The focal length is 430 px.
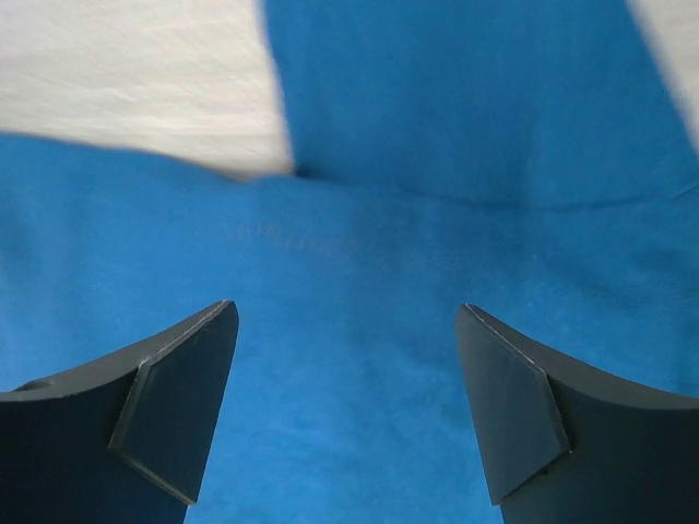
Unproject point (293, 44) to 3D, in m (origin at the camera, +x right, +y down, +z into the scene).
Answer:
(-0.034, -0.129, 0.252)

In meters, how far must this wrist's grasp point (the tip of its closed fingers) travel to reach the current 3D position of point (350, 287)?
0.114

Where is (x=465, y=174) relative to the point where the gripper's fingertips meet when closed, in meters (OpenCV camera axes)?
(0.064, -0.064, 0.077)

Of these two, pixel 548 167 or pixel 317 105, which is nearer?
pixel 548 167

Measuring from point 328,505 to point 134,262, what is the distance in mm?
233

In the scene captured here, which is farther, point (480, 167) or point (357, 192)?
point (357, 192)

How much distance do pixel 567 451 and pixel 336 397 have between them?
219mm

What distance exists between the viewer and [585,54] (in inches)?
7.72

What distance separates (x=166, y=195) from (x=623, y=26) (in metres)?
0.289

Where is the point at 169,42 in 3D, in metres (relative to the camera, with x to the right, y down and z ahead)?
(-0.122, -0.148, 0.285)

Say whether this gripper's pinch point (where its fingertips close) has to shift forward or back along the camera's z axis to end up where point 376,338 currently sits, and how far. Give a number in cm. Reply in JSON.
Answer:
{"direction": "forward", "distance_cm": 11.3}

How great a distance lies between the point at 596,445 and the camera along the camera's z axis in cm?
6.4

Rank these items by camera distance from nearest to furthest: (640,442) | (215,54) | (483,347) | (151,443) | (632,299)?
(640,442)
(151,443)
(483,347)
(632,299)
(215,54)

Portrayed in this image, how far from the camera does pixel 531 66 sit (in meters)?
0.206

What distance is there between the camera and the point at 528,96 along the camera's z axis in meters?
0.209

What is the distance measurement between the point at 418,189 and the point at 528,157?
5.8 centimetres

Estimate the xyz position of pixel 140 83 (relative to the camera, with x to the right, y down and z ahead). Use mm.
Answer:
(-150, -127, 302)

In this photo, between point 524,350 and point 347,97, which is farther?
point 347,97

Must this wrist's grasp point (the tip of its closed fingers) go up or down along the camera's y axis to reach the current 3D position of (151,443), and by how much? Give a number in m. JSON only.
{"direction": "down", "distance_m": 0.020}

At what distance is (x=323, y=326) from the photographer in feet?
0.904

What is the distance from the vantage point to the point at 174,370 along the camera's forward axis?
98mm

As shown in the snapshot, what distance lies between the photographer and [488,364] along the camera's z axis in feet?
0.377

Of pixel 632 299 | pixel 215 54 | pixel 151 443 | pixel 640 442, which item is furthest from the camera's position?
pixel 215 54

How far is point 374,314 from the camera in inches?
10.25

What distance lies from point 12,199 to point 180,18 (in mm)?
241

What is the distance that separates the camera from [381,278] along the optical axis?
0.254 metres
